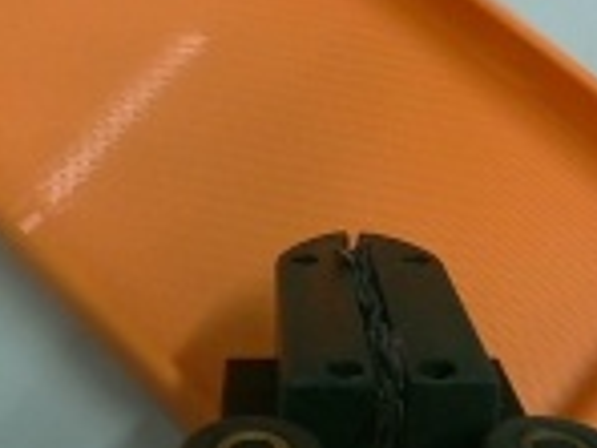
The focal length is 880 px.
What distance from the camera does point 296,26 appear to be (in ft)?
0.46

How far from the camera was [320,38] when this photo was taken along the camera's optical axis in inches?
5.46

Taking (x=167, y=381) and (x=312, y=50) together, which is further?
(x=312, y=50)

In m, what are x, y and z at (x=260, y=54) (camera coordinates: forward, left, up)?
(0.136, 0.006, 0.026)

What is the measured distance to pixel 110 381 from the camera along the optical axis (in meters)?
0.11

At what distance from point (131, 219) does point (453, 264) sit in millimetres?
45

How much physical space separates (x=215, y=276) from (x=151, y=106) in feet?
0.09

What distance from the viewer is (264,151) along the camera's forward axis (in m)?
0.13

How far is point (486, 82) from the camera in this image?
0.14 meters

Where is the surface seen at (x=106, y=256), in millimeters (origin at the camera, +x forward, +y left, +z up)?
(116, 26, -4)

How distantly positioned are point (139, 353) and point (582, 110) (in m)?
0.08

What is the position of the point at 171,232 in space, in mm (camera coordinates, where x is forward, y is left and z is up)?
(119, 17, -1)

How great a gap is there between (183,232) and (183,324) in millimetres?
14

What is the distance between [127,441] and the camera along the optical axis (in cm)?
10.6

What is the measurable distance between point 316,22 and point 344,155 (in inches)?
0.97

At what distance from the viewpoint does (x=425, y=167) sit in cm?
13.0

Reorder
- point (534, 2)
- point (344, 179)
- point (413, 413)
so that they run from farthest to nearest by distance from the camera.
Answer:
point (534, 2), point (344, 179), point (413, 413)

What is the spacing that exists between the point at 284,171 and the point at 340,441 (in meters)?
0.06

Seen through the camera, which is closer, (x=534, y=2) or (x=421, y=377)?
(x=421, y=377)

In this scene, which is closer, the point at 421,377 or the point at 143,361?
the point at 421,377

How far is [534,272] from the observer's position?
0.12 metres

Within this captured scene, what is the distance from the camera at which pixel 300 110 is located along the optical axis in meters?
0.13

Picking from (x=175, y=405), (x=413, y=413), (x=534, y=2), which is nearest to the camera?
(x=413, y=413)
